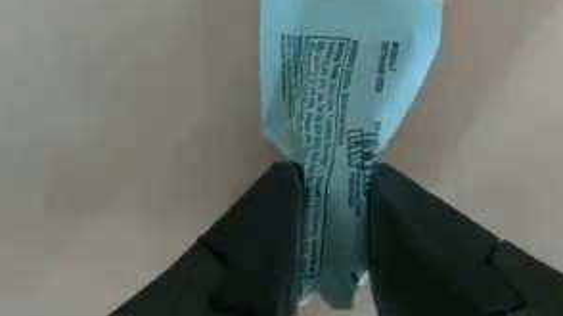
In this image, is the point at (506, 299) over 16 cm away from the camera? Answer yes or no. -> no
What distance separates the point at (506, 299) from the point at (23, 265) (cm)? Just the number. -> 7.9
Distance of the point at (334, 280) from the lens (cm)? Just the number. -> 10.2
Checking: how far is the point at (23, 265) from my camera right now (cm)? Just the number. -> 10.7
Calculate the distance from the point at (328, 127) to the point at (257, 205). Use cm. Just the number. -> 2.0
Report the depth value at the point at (420, 125). Use cm. Just the number. -> 11.0
The point at (257, 205) is how far from the camera (cm)? Just the number. -> 8.8
distance the point at (420, 125) and the point at (203, 223)
Use cm. Just the number. -> 4.1
